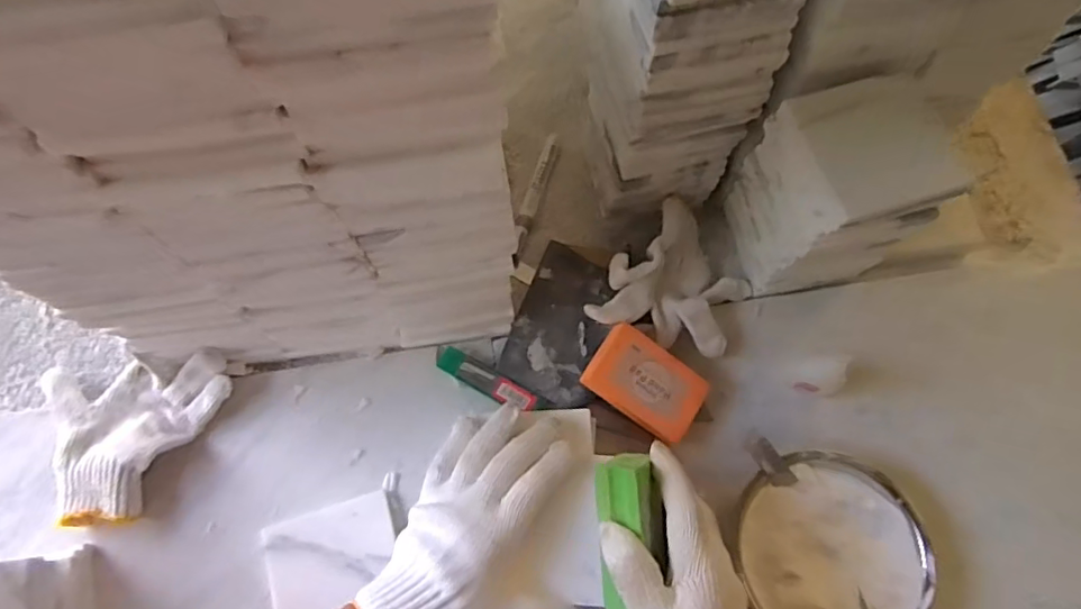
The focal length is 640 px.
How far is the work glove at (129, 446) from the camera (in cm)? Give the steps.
Edges: (40, 384), (232, 384)
True span: about 16.0 cm
Span in the image = 232 - 40 = 192 px
Distance = focal length * true span / span in the image = 640 * 16.0 / 192 = 53.3 cm
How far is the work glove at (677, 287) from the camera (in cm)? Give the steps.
Edges: (676, 196), (604, 323)
True span: about 13.2 cm
Span in the image = sqrt((676 - 604)^2 + (323 - 196)^2) = 146 px
Distance = focal length * true span / span in the image = 640 * 13.2 / 146 = 57.9 cm
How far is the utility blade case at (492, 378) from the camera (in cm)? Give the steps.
Edges: (436, 351), (537, 408)
True span: about 10.1 cm
Span in the image = sqrt((537 - 436)^2 + (408 - 351)^2) = 116 px
Distance = focal length * true span / span in the image = 640 * 10.1 / 116 = 55.7 cm
